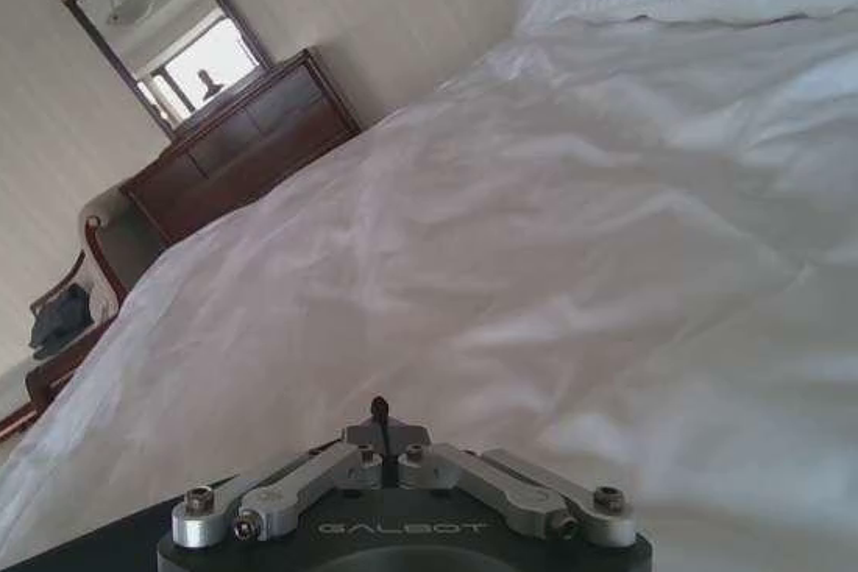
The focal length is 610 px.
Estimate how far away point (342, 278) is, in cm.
65.2
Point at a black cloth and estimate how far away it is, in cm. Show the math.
Position in the image: (63, 318)
Opposite edges: (31, 345), (88, 297)
Size in the image = √((88 − 31)² + (345 − 297)²) = 75 px
Physical size ≈ 40.2 cm
Distance from the camera = focal length × physical size / size in the image = 610 × 40.2 / 75 = 327.0 cm
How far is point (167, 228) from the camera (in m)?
3.116
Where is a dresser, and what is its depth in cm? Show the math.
Position in the image: (287, 119)
Opposite edges: (142, 212), (333, 87)
Size in the image = √((333 − 142)² + (212 − 87)²) = 228 px
Physical size ≈ 113.5 cm
Distance from the camera = focal length × physical size / size in the image = 610 × 113.5 / 228 = 303.7 cm
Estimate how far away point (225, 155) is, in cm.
297.3
